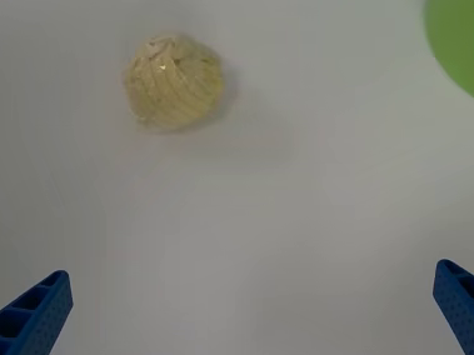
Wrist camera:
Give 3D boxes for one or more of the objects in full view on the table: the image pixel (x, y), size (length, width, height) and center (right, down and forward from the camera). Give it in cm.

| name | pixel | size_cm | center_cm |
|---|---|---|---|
| gold foil ball | [173, 81] | [5.8, 5.7, 5.7] | [-4.1, -6.0, 33.6] |

